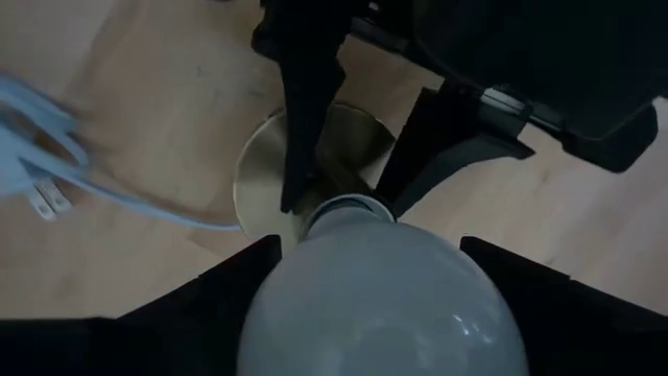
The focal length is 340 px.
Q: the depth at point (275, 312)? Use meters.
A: 0.065 meters
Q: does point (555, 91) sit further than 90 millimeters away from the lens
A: nope
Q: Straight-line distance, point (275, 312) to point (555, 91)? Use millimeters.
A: 66 millimeters
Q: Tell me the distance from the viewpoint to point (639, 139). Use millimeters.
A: 123 millimeters
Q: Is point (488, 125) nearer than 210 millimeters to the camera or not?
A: yep
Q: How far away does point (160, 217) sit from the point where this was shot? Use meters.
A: 0.188 meters
